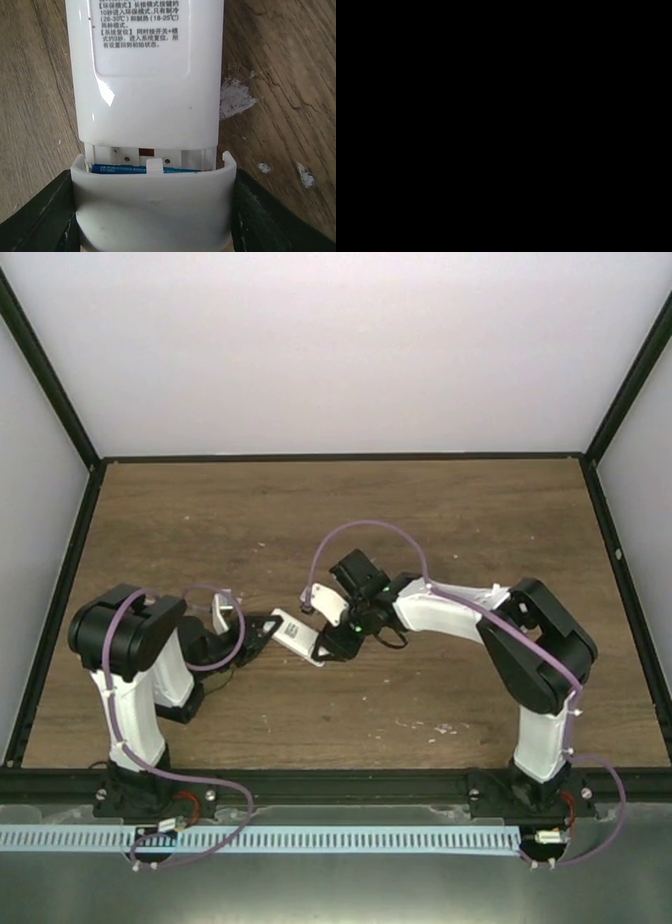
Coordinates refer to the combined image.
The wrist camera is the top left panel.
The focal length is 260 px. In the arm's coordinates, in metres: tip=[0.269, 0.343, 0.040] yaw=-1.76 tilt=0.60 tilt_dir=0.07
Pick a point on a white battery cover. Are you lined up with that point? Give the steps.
White battery cover: at (154, 205)
Going straight down, the gripper lands at: (166, 185)
Error right in the picture ≈ -0.001 m
Error up in the picture ≈ -0.002 m
Picture right, in the arm's axes = (cos(yaw), sin(yaw)) = (cos(-1.76), sin(-1.76)) = (-0.188, -0.982)
Picture up, in the arm's axes = (-sin(yaw), cos(yaw)) = (0.982, -0.188)
Move = error right · picture right + error up · picture up = -0.001 · (-0.188, -0.982) + (-0.002) · (0.982, -0.188) = (-0.002, 0.001) m
Target = tip + move = (0.269, 0.343) + (-0.002, 0.001) = (0.267, 0.344) m
Length of the move = √((-0.002)² + 0.001²) = 0.002 m
Lined up (within 0.02 m)? 0.002 < 0.02, so yes
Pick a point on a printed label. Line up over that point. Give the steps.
Printed label: at (142, 11)
Going straight down, the gripper lands at: (166, 185)
Error right in the picture ≈ -0.004 m
Error up in the picture ≈ 0.057 m
Picture right, in the arm's axes = (cos(yaw), sin(yaw)) = (cos(-1.76), sin(-1.76)) = (-0.188, -0.982)
Picture up, in the arm's axes = (-sin(yaw), cos(yaw)) = (0.982, -0.188)
Move = error right · picture right + error up · picture up = -0.004 · (-0.188, -0.982) + 0.057 · (0.982, -0.188) = (0.057, -0.007) m
Target = tip + move = (0.269, 0.343) + (0.057, -0.007) = (0.326, 0.336) m
Length of the move = √(0.057² + (-0.007)²) = 0.057 m
Lined up before moving (within 0.02 m)? 0.057 ≥ 0.02, so no
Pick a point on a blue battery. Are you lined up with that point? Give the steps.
Blue battery: at (120, 168)
Going straight down, the gripper lands at: (166, 185)
Error right in the picture ≈ -0.015 m
Error up in the picture ≈ 0.006 m
Picture right, in the arm's axes = (cos(yaw), sin(yaw)) = (cos(-1.76), sin(-1.76)) = (-0.188, -0.982)
Picture up, in the arm's axes = (-sin(yaw), cos(yaw)) = (0.982, -0.188)
Move = error right · picture right + error up · picture up = -0.015 · (-0.188, -0.982) + 0.006 · (0.982, -0.188) = (0.009, 0.014) m
Target = tip + move = (0.269, 0.343) + (0.009, 0.014) = (0.278, 0.357) m
Length of the move = √(0.009² + 0.014²) = 0.017 m
Lined up (within 0.02 m)? 0.017 < 0.02, so yes
